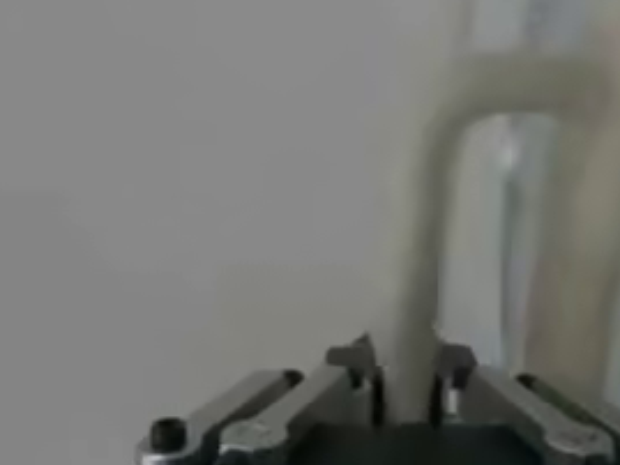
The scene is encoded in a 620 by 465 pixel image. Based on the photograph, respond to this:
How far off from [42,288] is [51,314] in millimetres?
21

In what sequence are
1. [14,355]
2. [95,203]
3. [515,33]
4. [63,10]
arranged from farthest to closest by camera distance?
1. [14,355]
2. [95,203]
3. [63,10]
4. [515,33]

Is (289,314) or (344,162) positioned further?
(289,314)

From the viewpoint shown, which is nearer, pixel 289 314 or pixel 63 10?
pixel 63 10

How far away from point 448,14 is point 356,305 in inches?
8.51

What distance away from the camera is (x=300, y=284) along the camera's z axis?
551mm

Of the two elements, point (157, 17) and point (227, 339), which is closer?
point (157, 17)

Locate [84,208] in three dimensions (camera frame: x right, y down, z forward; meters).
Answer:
(-0.154, -0.018, 0.532)

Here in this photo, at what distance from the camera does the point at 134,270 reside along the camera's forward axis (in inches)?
21.66

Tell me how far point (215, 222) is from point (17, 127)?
14.4cm

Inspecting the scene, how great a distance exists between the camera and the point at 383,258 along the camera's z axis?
1.769ft

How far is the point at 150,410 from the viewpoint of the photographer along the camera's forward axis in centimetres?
59.7

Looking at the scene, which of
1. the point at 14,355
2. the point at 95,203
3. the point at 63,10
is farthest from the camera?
the point at 14,355

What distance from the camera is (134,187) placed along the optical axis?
1.723ft

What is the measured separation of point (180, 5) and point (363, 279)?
225 millimetres

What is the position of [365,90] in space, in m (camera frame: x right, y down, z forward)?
(0.037, -0.094, 0.493)

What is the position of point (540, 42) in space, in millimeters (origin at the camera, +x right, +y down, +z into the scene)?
(114, -94, 362)

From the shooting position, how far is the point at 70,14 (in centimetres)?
48.0

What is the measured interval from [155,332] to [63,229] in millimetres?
100

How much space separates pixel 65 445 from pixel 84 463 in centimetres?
2.1

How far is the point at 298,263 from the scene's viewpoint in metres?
0.544

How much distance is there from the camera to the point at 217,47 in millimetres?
486

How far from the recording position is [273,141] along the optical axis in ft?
1.671
